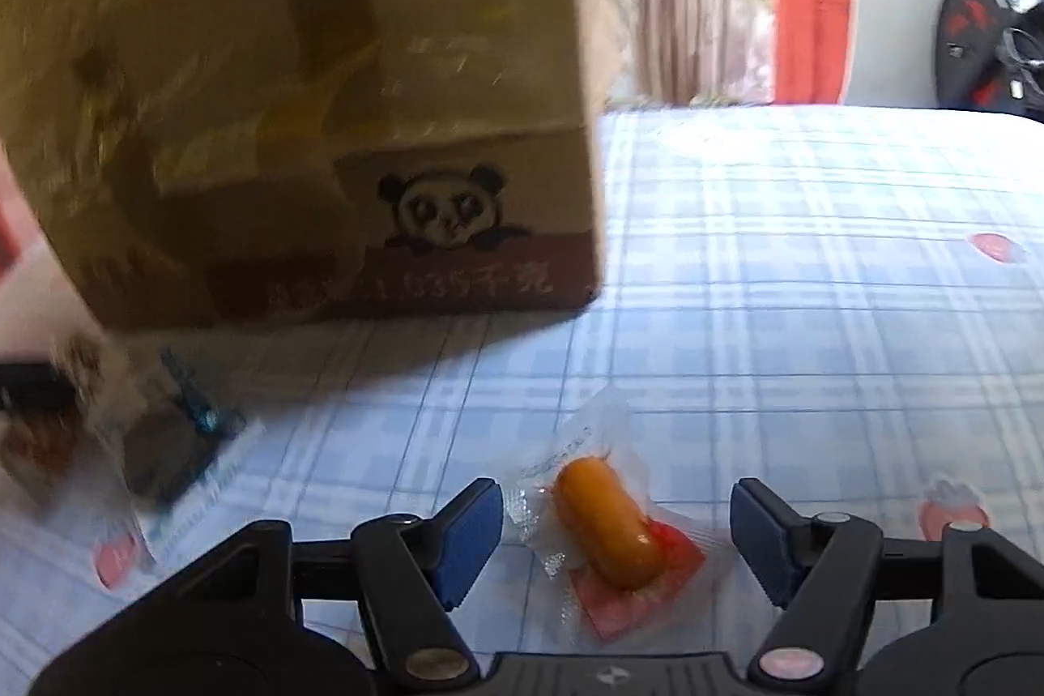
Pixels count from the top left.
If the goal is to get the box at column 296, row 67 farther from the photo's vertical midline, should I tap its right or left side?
right
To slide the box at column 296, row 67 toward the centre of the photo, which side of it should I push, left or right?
left
